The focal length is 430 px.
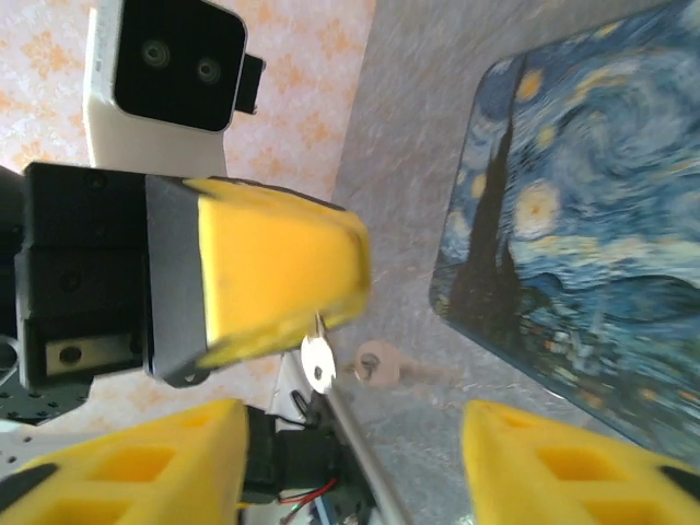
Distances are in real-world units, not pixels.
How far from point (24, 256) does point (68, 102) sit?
58.0 centimetres

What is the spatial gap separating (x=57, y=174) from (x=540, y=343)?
0.165 metres

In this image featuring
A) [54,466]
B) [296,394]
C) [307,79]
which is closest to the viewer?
[54,466]

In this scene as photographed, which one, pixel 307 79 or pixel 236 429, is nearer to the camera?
pixel 236 429

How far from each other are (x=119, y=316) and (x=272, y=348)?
5.7cm

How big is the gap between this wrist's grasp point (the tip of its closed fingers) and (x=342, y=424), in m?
0.401

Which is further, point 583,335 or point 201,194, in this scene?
point 583,335

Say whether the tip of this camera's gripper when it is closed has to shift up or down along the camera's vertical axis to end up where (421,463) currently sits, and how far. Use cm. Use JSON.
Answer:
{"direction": "down", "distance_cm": 12.7}

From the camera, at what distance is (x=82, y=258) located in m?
0.127

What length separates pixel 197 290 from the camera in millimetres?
101

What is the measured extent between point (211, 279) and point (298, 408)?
53.9cm

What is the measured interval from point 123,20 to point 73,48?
56.8 cm

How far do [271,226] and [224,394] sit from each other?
730 millimetres

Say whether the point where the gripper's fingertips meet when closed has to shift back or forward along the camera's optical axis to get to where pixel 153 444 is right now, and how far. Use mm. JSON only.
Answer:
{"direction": "back", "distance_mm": 22}

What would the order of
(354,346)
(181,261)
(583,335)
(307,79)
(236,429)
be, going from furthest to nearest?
(307,79)
(354,346)
(583,335)
(181,261)
(236,429)

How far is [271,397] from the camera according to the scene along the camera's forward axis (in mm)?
783

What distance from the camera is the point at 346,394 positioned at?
0.495 meters

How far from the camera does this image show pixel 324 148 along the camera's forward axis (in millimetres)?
707

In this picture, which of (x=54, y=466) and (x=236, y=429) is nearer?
(x=54, y=466)

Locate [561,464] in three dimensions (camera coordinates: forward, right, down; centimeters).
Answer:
(7.3, 3.5, 3.5)

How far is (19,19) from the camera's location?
21.13 inches

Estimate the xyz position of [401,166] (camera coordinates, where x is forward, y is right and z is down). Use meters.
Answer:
(0.449, 0.050, -0.097)

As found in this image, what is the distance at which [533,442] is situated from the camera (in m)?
0.072

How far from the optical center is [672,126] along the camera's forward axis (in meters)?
0.121

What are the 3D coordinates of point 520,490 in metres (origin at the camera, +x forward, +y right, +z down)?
(0.064, 0.025, 0.035)

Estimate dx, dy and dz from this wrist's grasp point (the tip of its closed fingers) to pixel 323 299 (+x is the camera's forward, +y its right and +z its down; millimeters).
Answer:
(4, -7, -26)

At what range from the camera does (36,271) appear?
120 millimetres
